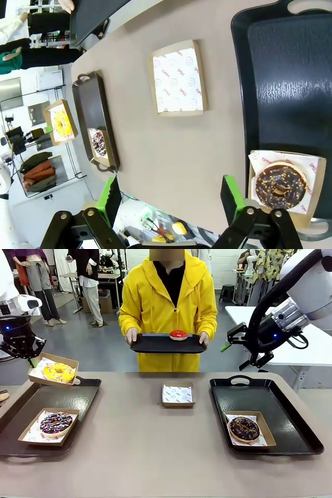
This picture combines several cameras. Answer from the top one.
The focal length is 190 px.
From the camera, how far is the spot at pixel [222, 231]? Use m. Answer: roughly 0.431 m
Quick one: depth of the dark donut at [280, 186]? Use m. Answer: roughly 0.262 m
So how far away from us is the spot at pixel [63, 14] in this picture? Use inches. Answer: roughly 71.7 in
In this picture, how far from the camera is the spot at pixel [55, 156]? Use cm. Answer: roughly 352.3 cm
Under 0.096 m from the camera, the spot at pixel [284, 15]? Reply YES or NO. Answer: NO
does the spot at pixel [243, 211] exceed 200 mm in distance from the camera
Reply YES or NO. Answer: NO
